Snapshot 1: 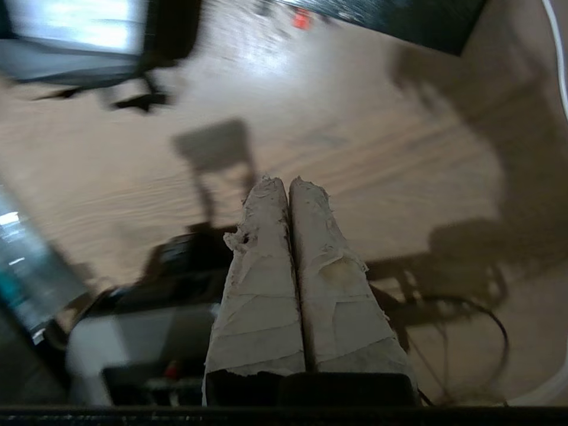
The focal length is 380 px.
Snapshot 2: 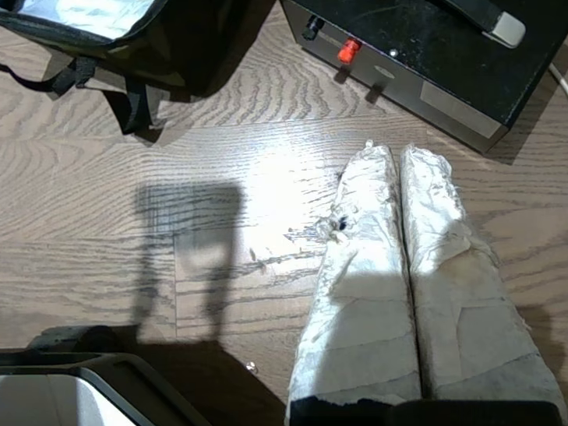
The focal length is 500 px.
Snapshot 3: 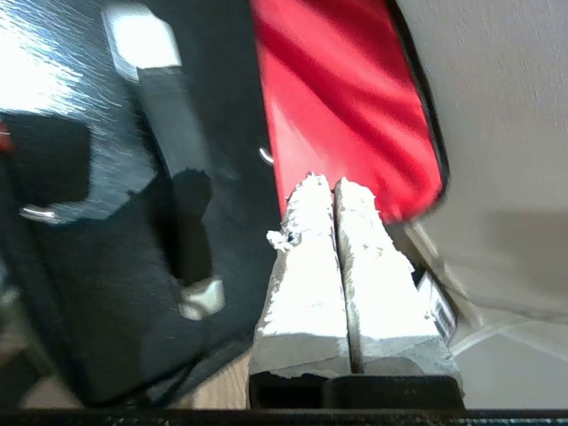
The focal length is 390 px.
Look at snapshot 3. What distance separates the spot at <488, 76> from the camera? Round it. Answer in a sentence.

That's 11 in.

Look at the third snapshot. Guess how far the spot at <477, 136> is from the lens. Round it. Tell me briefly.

About 14 in from the camera.

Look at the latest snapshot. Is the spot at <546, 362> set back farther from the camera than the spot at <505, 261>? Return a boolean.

True

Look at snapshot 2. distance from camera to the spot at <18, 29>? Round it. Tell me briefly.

21 in, roughly.

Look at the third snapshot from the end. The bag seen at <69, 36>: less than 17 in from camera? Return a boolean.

False

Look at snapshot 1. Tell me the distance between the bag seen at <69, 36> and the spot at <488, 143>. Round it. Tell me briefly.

Close to 28 in.

